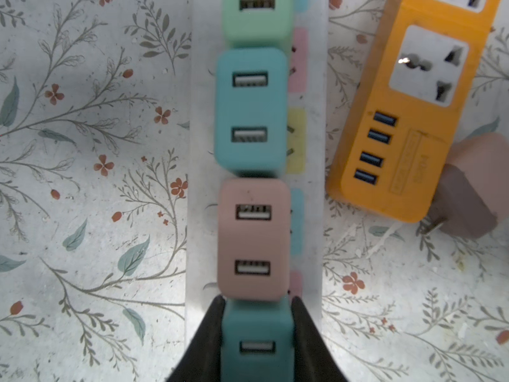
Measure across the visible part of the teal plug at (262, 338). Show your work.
Real size ≈ 2.3 cm
Endpoints: (221, 338), (293, 338)
Size in the image = 293 - 221 = 72 px
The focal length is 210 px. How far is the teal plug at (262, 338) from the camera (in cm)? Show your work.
Distance = focal length × real size / size in the image = 210 × 2.3 / 72 = 6.7 cm
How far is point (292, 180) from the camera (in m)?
0.110
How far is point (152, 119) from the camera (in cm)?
15.5
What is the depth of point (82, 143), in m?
0.157
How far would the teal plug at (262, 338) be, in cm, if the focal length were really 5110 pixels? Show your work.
Distance = focal length × real size / size in the image = 5110 × 2.3 / 72 = 163.2 cm
